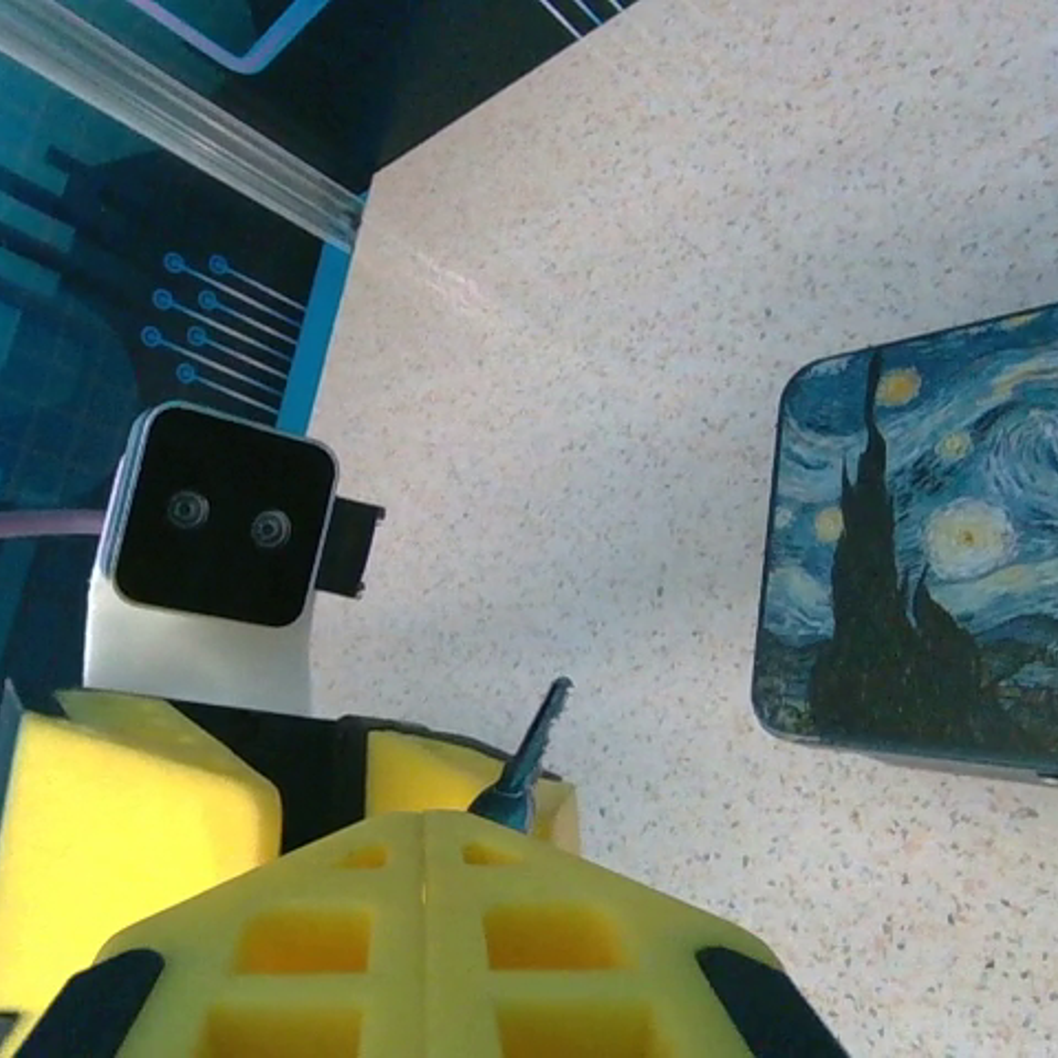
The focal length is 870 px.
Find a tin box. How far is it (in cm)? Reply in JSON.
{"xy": [940, 552], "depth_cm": 24.3}
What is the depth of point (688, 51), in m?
0.51
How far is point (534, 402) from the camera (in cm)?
52.3
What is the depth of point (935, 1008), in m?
0.27
